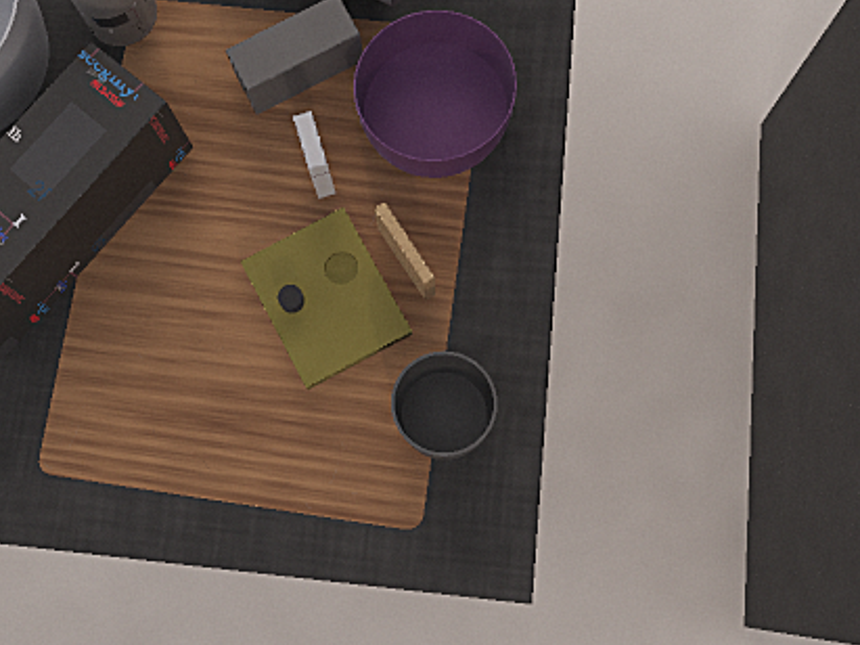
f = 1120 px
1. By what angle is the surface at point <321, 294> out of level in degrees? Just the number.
1
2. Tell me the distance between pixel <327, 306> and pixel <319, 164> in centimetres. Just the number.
9.8
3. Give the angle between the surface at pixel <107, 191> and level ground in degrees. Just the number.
90
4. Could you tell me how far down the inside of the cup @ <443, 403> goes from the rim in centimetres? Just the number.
4.8
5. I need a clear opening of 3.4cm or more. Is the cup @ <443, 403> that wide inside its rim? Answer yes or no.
yes
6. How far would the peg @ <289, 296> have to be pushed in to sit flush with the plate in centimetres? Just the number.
1.3
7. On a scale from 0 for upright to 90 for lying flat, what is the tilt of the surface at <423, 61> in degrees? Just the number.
90
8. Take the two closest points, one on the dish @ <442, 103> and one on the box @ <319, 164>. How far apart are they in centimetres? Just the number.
3.0
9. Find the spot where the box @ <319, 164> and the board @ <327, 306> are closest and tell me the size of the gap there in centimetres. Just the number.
1.5
